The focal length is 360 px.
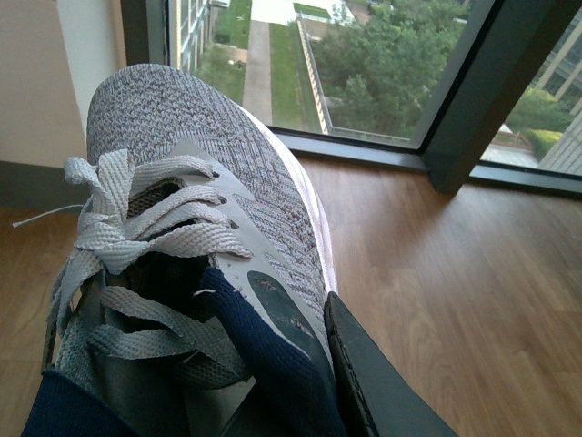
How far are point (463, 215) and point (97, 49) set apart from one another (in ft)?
3.312

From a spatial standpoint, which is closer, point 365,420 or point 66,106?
point 365,420

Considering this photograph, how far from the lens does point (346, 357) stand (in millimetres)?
72

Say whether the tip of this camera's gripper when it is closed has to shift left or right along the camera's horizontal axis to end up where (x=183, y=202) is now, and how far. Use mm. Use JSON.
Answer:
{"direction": "left", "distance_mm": 35}

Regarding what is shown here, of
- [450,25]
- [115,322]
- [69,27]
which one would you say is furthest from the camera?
[450,25]

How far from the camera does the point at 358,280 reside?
794 millimetres

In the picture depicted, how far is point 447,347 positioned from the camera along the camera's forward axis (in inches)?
28.55

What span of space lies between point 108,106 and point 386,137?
1165 millimetres

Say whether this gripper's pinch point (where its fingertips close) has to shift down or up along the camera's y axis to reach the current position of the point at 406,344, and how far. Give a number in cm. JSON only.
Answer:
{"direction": "down", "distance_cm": 21.6}

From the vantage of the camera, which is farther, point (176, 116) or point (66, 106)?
point (66, 106)

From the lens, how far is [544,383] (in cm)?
71.6

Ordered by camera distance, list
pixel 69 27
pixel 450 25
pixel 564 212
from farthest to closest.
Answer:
pixel 564 212 > pixel 450 25 > pixel 69 27

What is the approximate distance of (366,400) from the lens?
0.204 feet

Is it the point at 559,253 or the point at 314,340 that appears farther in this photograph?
the point at 559,253

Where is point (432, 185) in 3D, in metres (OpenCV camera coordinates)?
(0.468, -0.125, 1.198)

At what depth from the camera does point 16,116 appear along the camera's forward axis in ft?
1.901

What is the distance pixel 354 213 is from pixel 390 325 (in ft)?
1.078

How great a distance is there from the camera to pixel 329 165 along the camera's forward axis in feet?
3.739

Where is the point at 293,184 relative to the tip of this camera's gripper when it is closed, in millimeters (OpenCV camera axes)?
(-7, -36, 31)

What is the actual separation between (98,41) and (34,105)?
149 millimetres

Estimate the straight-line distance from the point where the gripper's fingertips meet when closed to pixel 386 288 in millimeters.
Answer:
737

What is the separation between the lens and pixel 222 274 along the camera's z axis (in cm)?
7.1

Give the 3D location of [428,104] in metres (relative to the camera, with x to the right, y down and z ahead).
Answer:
(0.435, -0.375, 1.139)

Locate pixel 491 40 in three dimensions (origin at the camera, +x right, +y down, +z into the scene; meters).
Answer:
(0.524, -0.477, 0.938)

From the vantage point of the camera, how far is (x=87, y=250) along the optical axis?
0.289 ft
